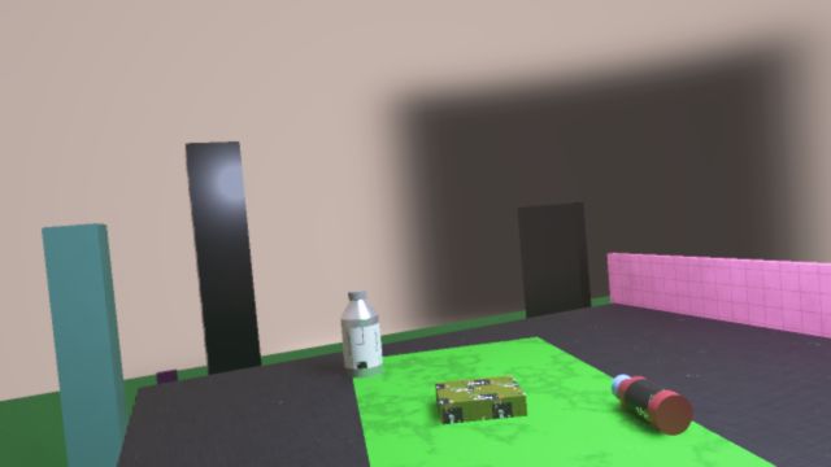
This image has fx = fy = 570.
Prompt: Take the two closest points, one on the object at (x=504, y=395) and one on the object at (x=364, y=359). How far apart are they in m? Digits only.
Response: 0.177

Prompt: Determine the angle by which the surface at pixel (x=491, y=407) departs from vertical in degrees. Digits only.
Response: 0

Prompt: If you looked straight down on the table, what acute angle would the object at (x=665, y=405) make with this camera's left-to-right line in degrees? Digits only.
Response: 80

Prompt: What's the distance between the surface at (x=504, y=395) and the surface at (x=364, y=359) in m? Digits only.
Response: 0.291

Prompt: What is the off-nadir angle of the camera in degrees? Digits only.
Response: 88

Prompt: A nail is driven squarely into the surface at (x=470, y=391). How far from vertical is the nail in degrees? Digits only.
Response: 0

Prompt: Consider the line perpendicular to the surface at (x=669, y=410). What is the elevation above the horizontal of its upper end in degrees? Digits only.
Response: 0

